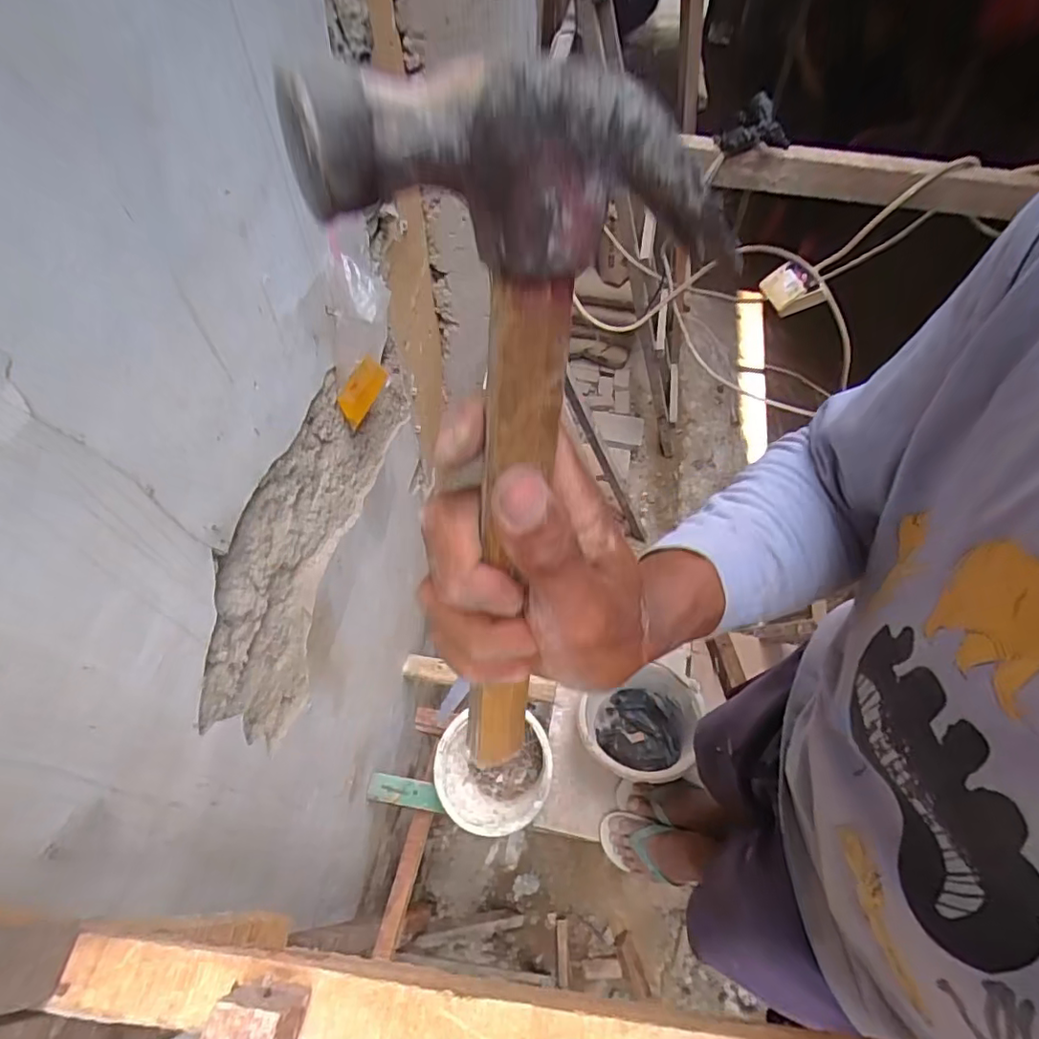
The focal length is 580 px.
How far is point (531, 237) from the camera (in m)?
0.189
